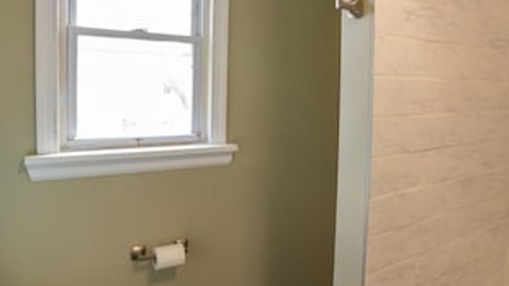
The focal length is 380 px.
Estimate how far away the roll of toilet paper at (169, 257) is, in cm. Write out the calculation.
Edges: (153, 255), (186, 255)
True size: about 14.2 cm
Apparent size = 186 - 153 = 33 px
Depth = focal length * true size / apparent size = 380 * 14.2 / 33 = 163.5 cm
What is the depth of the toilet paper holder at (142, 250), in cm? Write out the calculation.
Edges: (129, 254), (188, 245)
True size: about 25.9 cm
Apparent size = sqrt((188 - 129)^2 + (254 - 245)^2) = 60 px
Depth = focal length * true size / apparent size = 380 * 25.9 / 60 = 164.0 cm
